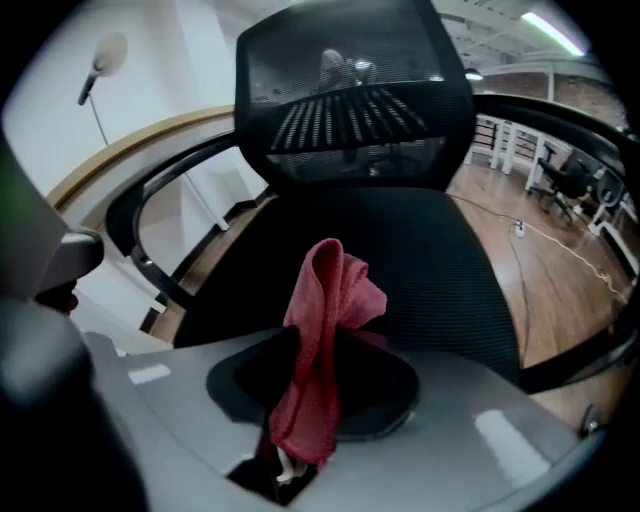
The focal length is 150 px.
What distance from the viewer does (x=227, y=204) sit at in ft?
4.613

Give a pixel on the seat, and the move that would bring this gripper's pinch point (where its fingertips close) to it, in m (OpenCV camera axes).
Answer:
(430, 261), offset (0.163, -0.041, 0.076)

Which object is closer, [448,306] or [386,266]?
[448,306]

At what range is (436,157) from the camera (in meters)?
0.214

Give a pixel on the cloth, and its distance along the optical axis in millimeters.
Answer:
(322, 331), 92 millimeters

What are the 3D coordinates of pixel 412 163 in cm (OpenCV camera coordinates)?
(19.0, -18.0, 25.1)

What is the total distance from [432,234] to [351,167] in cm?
21.8

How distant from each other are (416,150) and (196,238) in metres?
1.573

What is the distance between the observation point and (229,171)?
121.3cm

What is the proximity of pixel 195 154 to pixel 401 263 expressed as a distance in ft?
1.327

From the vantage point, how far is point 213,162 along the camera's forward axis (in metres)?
1.107

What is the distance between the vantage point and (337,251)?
0.337ft

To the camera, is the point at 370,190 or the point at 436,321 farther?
the point at 370,190

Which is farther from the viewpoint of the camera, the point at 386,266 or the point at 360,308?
the point at 386,266

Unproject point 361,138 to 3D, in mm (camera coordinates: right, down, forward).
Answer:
(84, -223, 248)

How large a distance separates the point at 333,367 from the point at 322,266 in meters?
0.069

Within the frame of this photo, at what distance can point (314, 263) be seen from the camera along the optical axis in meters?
0.104

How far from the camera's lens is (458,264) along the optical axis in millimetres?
165

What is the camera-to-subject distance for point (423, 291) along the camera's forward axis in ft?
0.526
